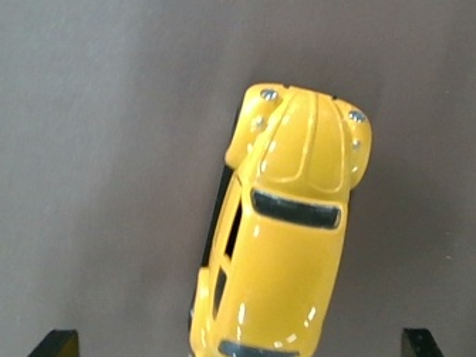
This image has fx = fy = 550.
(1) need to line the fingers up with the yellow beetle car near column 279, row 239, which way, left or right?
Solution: The yellow beetle car near column 279, row 239? right.
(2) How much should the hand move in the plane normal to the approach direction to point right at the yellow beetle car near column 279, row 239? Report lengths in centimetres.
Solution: Move 1.1cm right and 2.8cm up.
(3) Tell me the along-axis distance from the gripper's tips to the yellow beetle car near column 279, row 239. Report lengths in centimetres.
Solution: Approx. 0.9cm.
